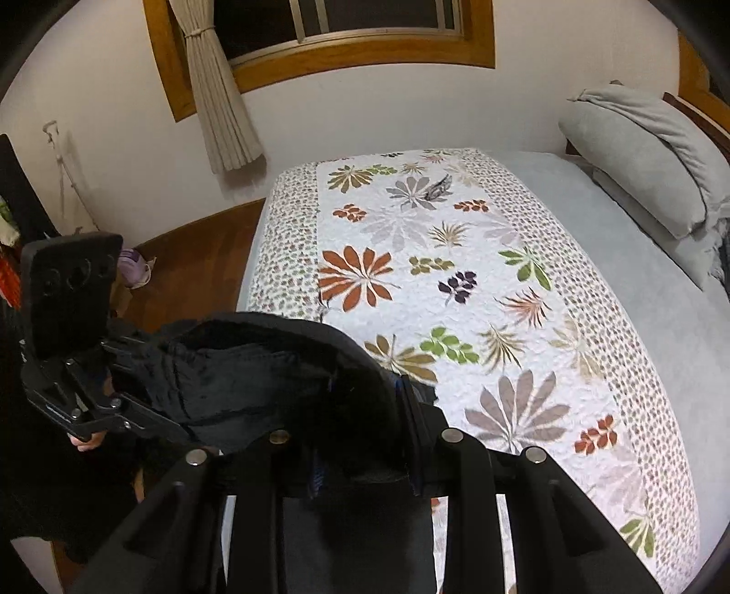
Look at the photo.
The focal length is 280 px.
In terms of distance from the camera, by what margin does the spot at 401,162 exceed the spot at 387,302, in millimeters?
Roughly 304 millimetres.

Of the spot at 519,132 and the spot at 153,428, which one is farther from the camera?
The spot at 519,132.

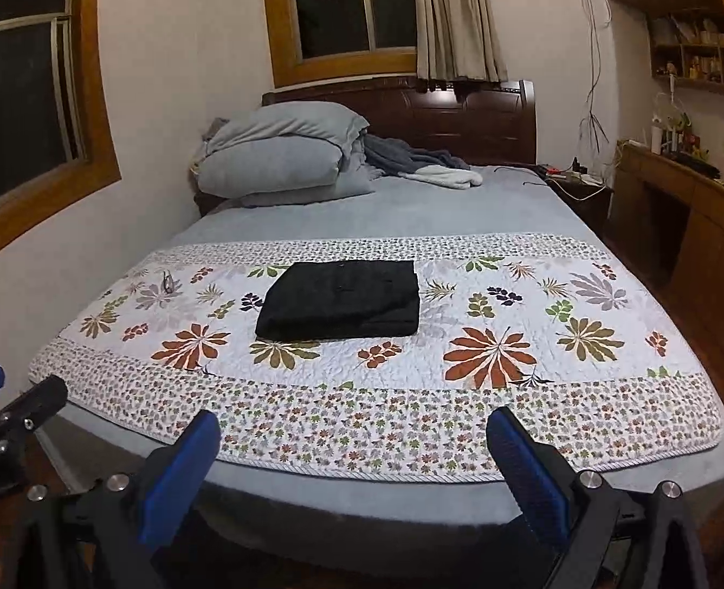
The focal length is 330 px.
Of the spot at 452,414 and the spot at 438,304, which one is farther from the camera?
The spot at 438,304.

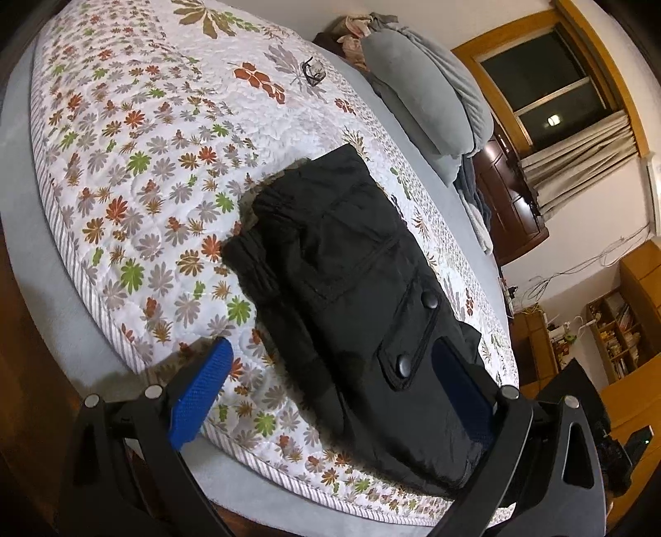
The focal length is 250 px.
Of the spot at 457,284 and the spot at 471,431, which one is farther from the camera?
The spot at 457,284.

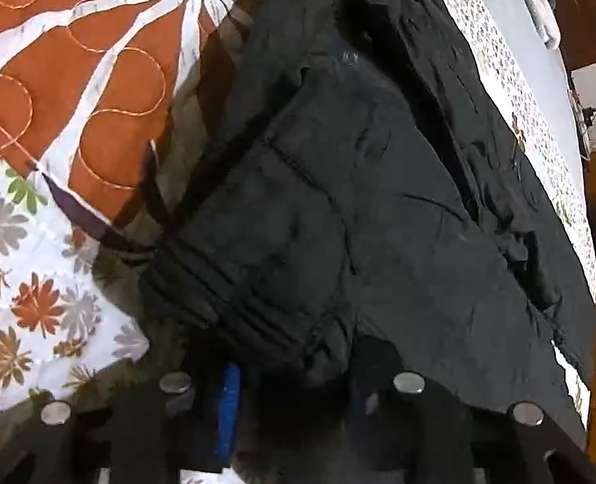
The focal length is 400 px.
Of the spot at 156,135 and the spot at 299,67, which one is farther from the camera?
The spot at 299,67.

